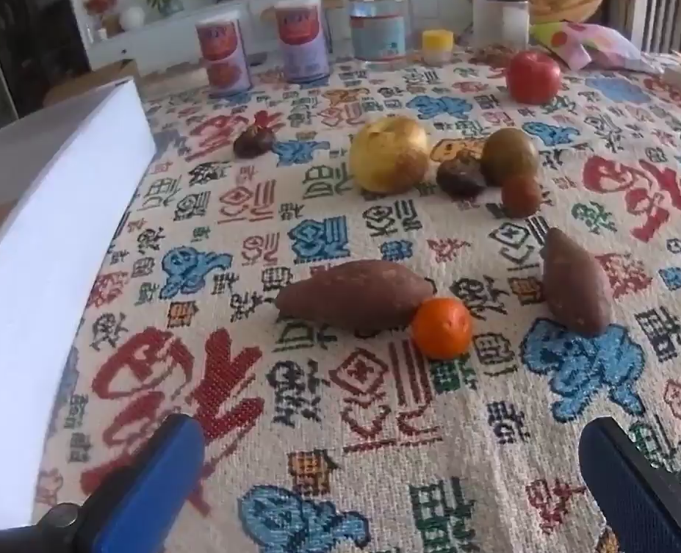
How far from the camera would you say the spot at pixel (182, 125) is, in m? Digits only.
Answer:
0.555
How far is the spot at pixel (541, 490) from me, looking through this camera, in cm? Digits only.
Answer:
17.6
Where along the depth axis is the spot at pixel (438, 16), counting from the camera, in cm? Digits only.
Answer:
255.9
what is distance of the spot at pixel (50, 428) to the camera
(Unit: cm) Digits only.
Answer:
24.0
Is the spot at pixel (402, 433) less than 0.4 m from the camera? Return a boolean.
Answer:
True
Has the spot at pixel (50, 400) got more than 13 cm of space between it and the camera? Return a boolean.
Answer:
True
